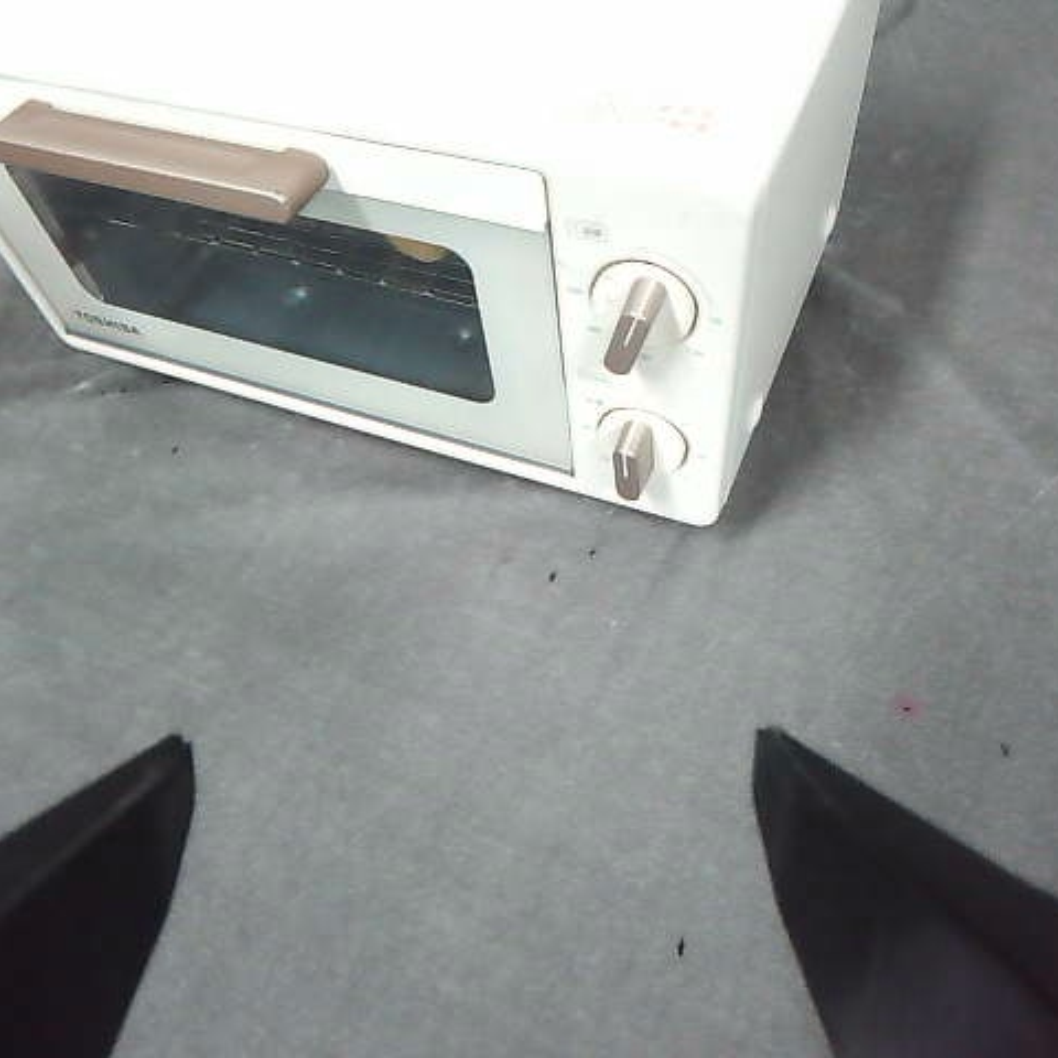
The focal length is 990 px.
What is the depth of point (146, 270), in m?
0.484
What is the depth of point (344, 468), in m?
0.508
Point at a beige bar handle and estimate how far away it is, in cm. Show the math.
Position in the image: (265, 186)
Edges: (148, 194), (160, 131)
Apparent span = √((160 − 148)² + (194 − 131)²) = 64 px
Actual span ≈ 2.3 cm
Depth = focal length × actual span ÷ apparent span = 990 × 2.3 ÷ 64 = 35.6 cm
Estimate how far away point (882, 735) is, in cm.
39.7
